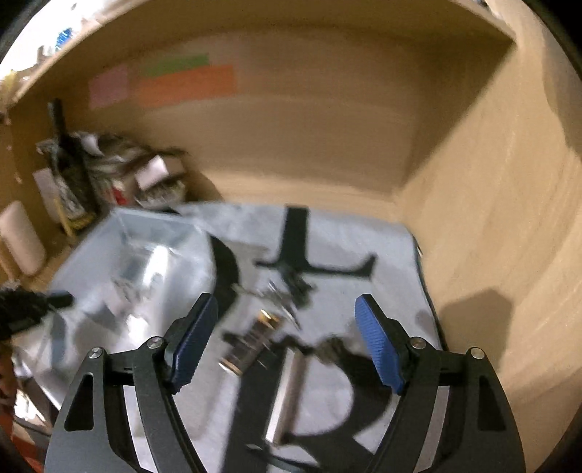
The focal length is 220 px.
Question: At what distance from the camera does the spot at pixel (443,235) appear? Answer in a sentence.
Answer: The spot at pixel (443,235) has a depth from the camera of 242 mm.

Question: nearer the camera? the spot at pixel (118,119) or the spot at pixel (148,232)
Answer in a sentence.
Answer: Out of the spot at pixel (118,119) and the spot at pixel (148,232), closest to the camera is the spot at pixel (148,232).

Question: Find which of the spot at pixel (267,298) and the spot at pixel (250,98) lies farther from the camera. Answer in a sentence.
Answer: Between the spot at pixel (267,298) and the spot at pixel (250,98), the object deeper in the scene is the spot at pixel (250,98).

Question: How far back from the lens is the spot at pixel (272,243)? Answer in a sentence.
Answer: Seen from the camera, the spot at pixel (272,243) lies at a depth of 340 mm.

